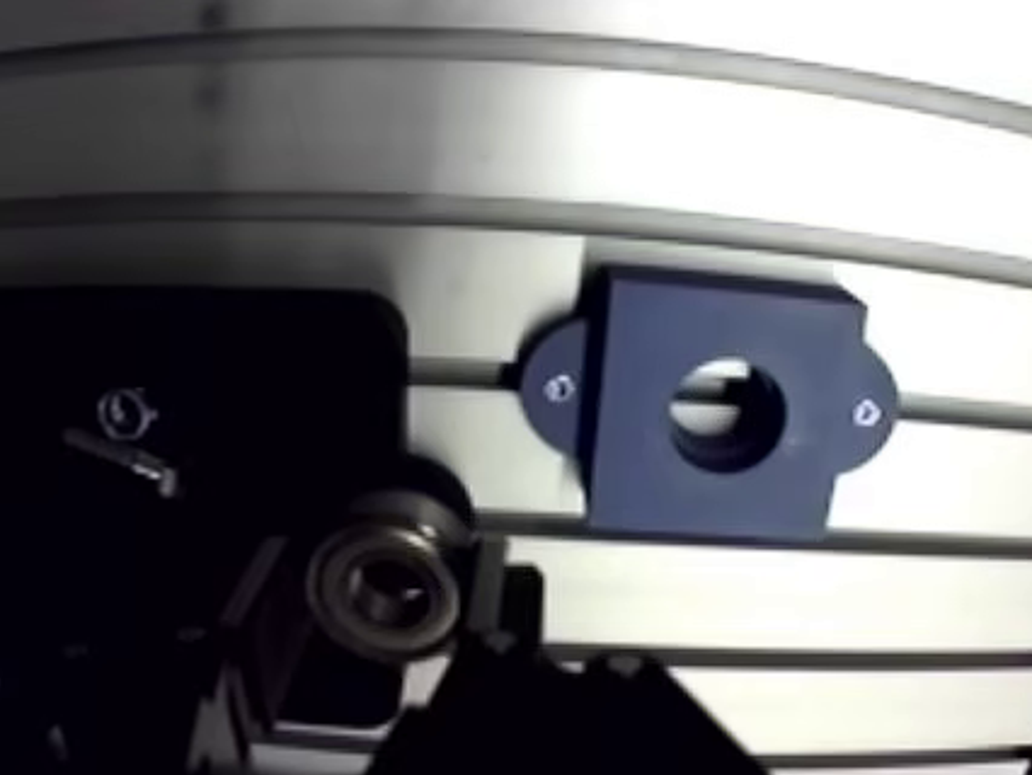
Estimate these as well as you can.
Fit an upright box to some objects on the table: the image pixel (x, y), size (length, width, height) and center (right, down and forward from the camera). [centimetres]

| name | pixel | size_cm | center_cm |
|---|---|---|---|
| dark blue block | [599, 388] | [11.3, 7.7, 2.6] | [6.0, 0.3, 27.3] |

